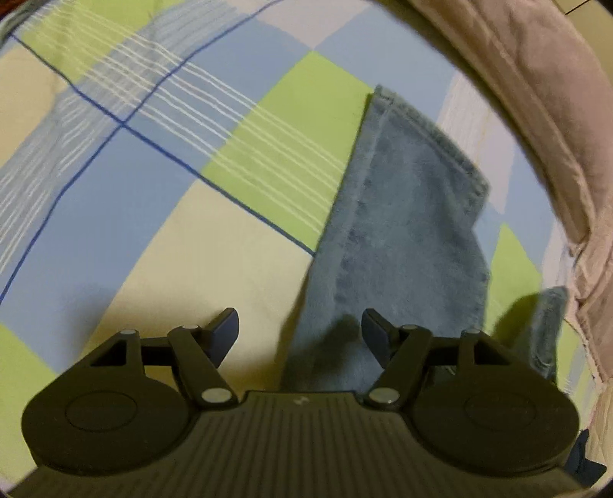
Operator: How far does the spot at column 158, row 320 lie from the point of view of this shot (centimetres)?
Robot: 15.9cm.
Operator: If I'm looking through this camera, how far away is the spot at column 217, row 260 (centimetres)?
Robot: 17.9cm.
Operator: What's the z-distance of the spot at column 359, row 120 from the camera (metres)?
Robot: 0.234m.
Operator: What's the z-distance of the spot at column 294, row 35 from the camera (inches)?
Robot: 9.0in.
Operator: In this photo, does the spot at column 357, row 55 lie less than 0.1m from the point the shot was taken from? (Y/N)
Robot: N.
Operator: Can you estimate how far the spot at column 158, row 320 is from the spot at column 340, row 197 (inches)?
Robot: 6.1in.
